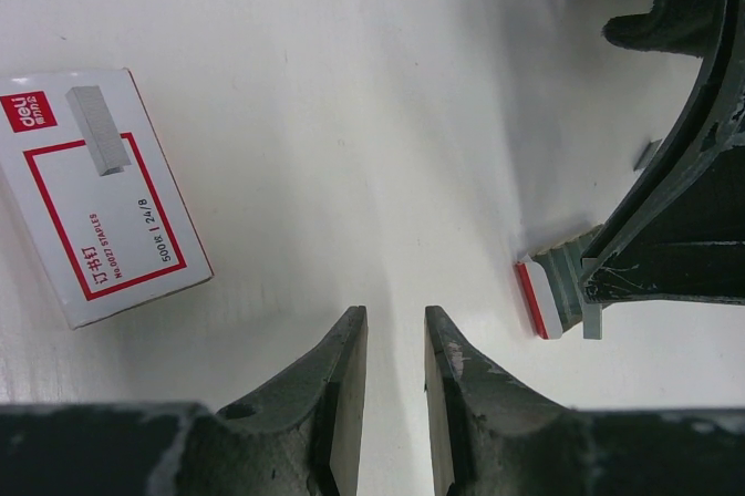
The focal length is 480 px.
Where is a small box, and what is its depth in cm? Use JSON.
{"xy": [66, 122], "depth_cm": 13.1}
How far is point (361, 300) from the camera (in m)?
0.184
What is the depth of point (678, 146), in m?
0.172
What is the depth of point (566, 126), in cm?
27.3
